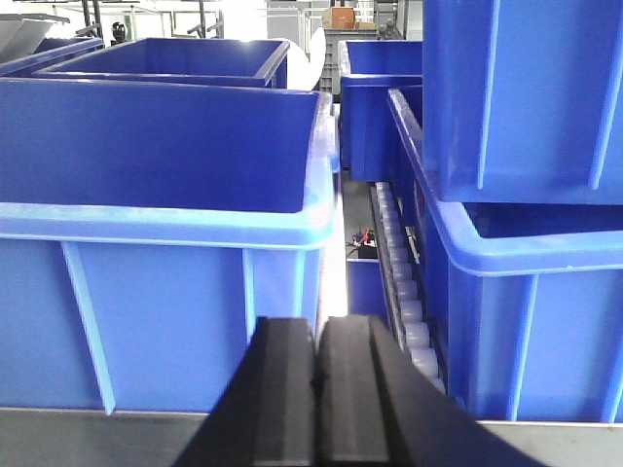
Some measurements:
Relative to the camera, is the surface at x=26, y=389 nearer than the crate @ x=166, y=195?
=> yes
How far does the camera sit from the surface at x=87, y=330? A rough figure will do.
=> 29 centimeters
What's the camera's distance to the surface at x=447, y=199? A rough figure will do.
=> 33 centimeters
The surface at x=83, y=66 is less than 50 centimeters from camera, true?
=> no
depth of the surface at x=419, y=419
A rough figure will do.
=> 7 centimeters
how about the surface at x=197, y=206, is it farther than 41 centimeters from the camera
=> yes
